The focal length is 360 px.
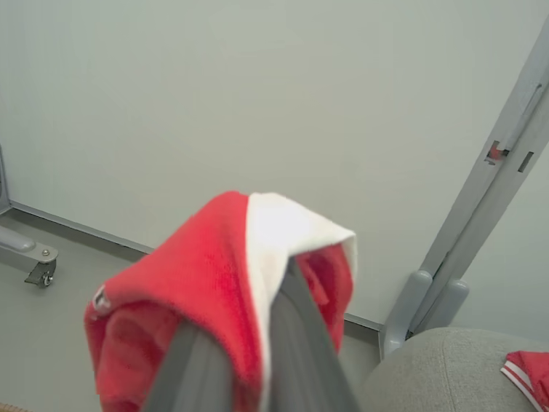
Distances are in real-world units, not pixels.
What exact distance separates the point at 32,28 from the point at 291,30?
1.612ft

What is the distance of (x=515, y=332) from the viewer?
724 mm

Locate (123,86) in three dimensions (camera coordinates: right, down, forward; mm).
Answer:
(-281, -223, 635)

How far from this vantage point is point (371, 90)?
0.57m

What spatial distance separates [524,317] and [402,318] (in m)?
0.21

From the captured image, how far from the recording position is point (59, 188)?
773mm

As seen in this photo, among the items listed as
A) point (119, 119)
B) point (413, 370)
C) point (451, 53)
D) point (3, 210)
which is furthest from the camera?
point (3, 210)

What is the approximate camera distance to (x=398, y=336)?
74.2 centimetres

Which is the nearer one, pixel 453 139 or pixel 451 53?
pixel 451 53

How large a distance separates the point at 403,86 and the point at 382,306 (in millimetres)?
430

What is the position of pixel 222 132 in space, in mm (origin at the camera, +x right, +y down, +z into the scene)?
(-96, -135, 644)

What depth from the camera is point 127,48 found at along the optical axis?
601 millimetres

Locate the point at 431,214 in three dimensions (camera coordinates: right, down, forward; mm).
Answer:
(270, 14, 649)

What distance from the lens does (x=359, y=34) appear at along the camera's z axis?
53.8 centimetres

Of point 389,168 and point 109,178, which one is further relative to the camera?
point 109,178

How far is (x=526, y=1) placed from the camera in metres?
0.49

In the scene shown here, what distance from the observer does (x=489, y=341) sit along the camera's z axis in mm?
430

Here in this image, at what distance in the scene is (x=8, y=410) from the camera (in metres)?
0.40

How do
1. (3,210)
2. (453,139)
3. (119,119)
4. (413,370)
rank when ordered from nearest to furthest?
1. (413,370)
2. (453,139)
3. (119,119)
4. (3,210)

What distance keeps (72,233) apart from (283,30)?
0.73 metres

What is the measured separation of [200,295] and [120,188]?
0.74 m

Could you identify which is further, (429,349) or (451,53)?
(451,53)
